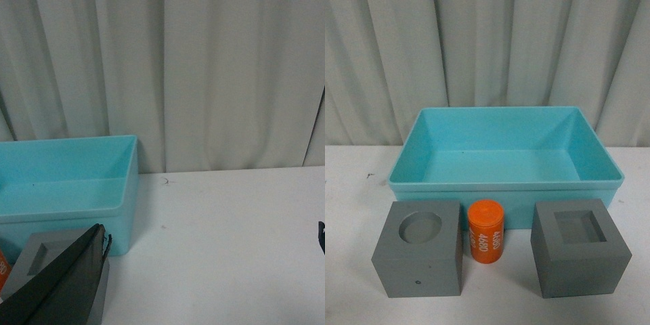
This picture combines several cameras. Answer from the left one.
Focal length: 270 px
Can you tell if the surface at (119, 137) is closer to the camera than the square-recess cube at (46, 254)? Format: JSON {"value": false}
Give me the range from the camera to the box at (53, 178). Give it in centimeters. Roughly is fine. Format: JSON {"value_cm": 61}
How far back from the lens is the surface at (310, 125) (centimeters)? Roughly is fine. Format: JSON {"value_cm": 54}
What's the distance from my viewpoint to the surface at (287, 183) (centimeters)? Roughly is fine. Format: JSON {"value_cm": 56}
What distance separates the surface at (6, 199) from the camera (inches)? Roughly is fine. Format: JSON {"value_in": 22}
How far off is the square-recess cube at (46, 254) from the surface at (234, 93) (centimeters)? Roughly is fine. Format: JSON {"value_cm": 41}
